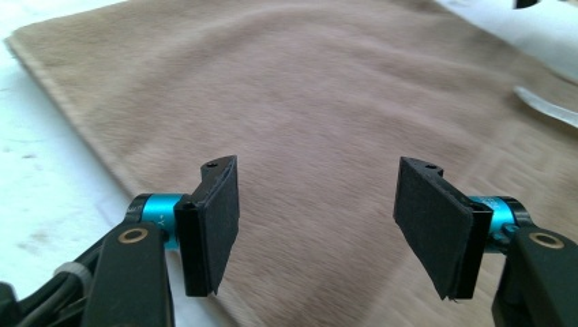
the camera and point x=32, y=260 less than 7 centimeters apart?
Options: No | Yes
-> No
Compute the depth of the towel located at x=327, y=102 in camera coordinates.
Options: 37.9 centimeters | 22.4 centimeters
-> 22.4 centimeters
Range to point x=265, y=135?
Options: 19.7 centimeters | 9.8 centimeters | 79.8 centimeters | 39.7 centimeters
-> 19.7 centimeters
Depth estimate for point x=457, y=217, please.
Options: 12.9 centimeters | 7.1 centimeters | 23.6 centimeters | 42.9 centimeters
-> 7.1 centimeters
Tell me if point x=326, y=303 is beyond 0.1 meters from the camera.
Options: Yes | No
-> Yes
